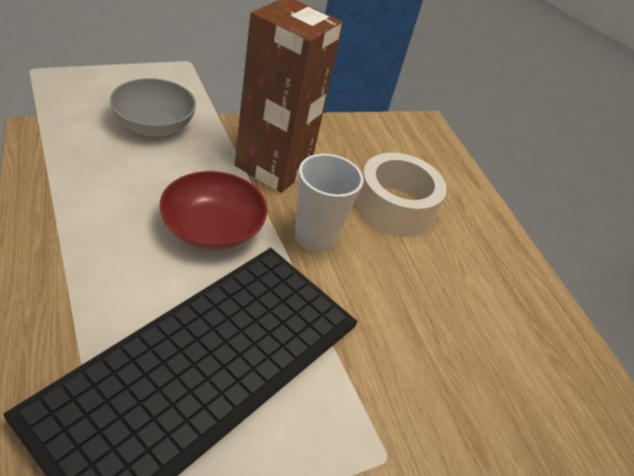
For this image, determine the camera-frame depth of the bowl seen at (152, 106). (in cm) 79.6cm
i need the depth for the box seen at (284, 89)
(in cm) 63.3cm
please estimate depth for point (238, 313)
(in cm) 56.7cm
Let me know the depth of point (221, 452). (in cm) 48.6cm
